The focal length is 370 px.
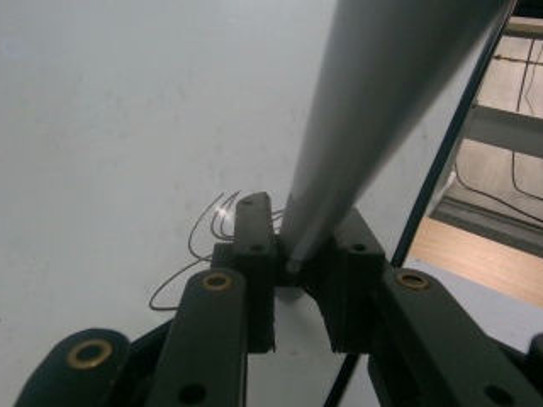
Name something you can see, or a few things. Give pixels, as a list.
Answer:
- pale grey pen (374,109)

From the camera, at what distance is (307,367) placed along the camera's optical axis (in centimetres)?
11.2

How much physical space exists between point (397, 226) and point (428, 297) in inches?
2.09

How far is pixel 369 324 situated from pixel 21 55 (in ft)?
0.864

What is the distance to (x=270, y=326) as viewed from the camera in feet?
0.257

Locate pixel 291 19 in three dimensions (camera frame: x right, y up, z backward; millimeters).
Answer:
(8, 81, -162)

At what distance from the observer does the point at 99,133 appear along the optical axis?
0.587ft

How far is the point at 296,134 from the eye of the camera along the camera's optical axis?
5.56 inches

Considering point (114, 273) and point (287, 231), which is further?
point (114, 273)

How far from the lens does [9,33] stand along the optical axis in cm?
24.2

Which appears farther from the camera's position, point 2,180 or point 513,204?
point 513,204

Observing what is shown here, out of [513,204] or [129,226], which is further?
[513,204]

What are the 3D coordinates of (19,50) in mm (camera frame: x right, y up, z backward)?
(-162, 99, -230)

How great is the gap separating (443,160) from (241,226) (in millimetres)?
75

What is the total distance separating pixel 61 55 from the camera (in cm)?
21.2

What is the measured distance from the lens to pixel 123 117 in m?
0.177

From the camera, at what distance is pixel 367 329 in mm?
77

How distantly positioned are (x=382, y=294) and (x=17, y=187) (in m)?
0.193
